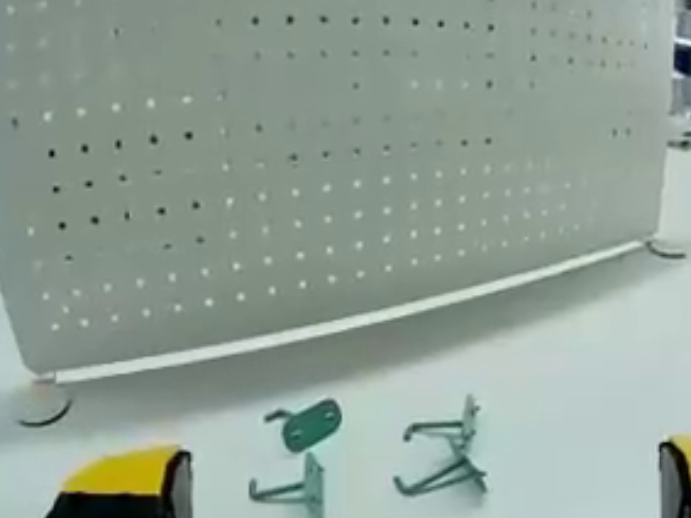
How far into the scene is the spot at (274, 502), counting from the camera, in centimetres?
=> Its depth is about 26.7 centimetres.
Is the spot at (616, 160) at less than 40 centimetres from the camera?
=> no
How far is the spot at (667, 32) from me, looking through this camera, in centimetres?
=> Maybe 48.7 centimetres.
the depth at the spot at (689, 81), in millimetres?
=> I'd say 3448 millimetres.
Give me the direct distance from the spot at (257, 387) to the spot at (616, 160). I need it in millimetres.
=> approx 446 millimetres
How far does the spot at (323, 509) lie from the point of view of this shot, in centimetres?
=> Approximately 25.9 centimetres.
